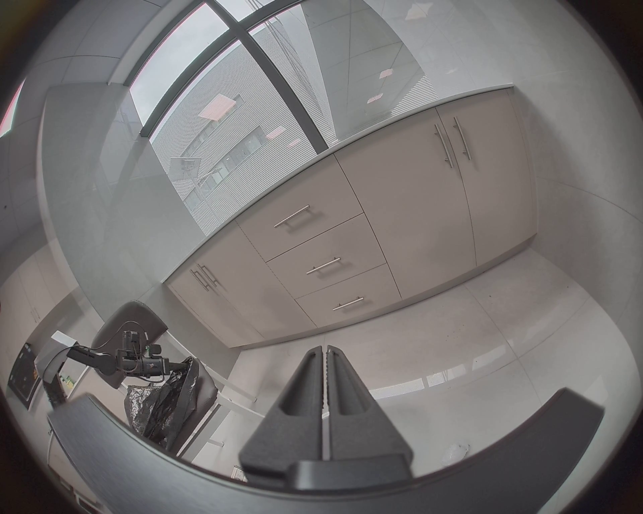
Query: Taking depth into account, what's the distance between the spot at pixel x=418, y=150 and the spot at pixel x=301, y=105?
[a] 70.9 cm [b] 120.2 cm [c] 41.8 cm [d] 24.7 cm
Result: a
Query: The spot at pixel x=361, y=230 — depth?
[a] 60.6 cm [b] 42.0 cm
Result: a
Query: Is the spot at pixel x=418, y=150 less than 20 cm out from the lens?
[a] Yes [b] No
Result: b
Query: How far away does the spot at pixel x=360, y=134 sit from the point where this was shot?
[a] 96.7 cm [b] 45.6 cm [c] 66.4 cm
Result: b
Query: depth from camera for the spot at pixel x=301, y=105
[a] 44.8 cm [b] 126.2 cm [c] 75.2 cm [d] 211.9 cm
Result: c
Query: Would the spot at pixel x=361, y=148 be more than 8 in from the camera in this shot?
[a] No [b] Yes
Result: b
